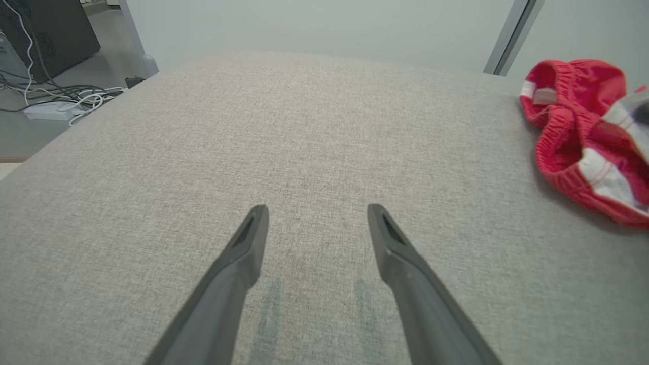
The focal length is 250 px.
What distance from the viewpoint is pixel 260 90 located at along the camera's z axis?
0.284m

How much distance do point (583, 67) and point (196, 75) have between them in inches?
16.97

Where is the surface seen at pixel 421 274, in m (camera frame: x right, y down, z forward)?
(0.027, 0.022, 0.070)

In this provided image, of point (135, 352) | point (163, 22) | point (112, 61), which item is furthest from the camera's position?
point (112, 61)

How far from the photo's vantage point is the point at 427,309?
62mm

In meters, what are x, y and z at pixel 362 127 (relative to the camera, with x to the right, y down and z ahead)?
(0.036, -0.062, 0.230)

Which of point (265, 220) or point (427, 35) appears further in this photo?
point (427, 35)

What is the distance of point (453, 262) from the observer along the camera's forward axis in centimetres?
14.7

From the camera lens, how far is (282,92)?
0.918 ft

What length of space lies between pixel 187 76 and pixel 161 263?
0.926ft

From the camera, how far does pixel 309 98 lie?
0.883 ft

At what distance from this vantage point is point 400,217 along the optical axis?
165 millimetres

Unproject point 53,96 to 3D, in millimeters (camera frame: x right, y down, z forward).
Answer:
(-1153, -423, 1000)

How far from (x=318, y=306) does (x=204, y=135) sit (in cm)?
17.6

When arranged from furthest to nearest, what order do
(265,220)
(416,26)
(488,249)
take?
(416,26) → (488,249) → (265,220)

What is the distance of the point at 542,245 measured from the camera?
0.154 metres

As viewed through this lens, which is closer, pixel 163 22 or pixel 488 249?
pixel 488 249

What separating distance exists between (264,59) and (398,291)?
394mm

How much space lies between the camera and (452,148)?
0.697 ft

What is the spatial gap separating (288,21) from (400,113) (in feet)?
1.801

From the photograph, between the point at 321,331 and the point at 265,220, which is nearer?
the point at 265,220

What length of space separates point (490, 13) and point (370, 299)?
729mm

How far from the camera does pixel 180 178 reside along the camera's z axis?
0.185 m
